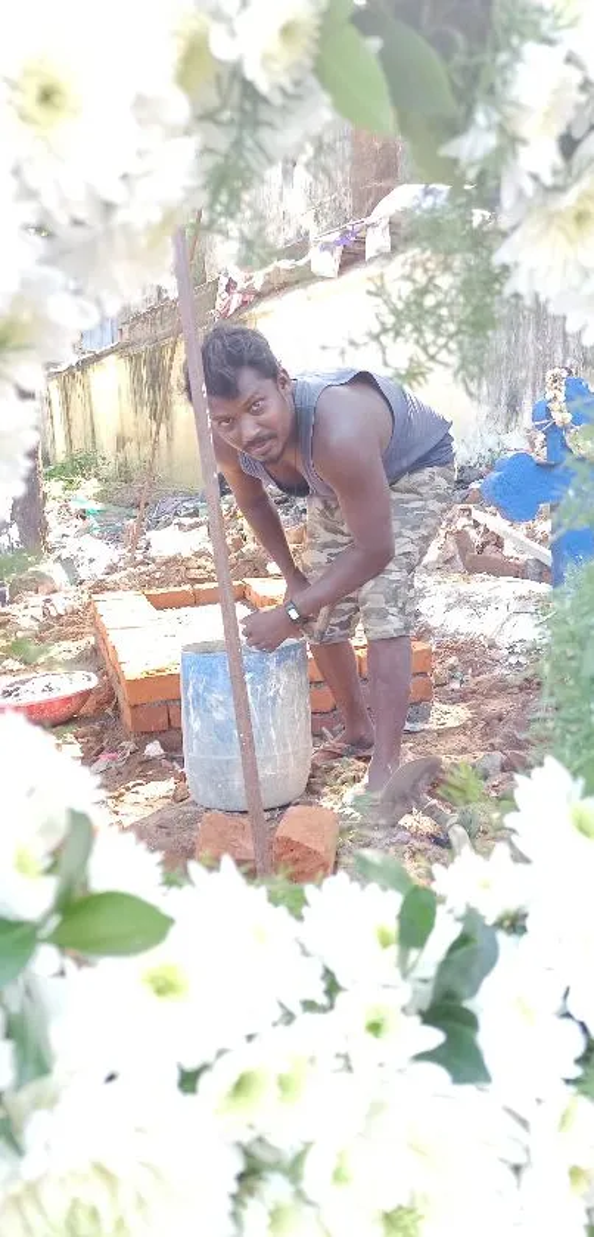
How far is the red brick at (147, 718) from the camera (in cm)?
388.7
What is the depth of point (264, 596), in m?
4.580
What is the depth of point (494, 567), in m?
5.664
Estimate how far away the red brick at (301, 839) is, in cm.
246.7
